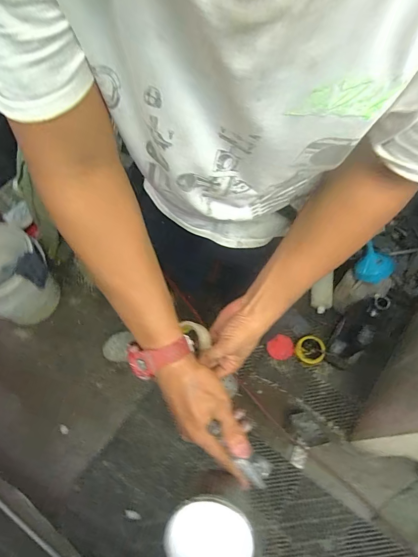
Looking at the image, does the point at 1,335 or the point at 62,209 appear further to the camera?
the point at 1,335

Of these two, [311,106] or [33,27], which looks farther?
[311,106]

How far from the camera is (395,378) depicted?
1125 millimetres

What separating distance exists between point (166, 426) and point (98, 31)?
1154 mm

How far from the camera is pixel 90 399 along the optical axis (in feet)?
3.96

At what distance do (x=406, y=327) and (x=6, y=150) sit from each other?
5.265 ft

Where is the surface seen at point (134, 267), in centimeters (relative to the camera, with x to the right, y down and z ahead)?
(-7.9, -0.8, 36.2)

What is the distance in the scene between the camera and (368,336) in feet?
3.59

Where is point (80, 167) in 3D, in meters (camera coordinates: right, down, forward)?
(-0.117, -0.097, 0.320)

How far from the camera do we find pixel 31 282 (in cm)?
114.9

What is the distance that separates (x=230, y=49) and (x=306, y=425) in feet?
3.98

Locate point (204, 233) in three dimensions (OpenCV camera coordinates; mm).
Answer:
(-9, -75, 623)

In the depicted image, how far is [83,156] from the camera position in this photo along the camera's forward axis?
320mm

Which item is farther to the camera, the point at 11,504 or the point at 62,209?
the point at 11,504

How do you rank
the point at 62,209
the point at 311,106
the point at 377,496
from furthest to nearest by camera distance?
the point at 377,496, the point at 62,209, the point at 311,106

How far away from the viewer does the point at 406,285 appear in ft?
4.29

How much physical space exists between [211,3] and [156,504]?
120.8 centimetres

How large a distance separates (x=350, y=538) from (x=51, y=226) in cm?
155.9

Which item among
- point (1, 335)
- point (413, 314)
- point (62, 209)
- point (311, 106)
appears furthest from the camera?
point (1, 335)

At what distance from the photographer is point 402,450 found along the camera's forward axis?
3.052 feet

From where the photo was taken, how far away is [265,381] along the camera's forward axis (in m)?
1.28

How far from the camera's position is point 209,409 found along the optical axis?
1.209ft

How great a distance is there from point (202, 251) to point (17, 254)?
826 millimetres
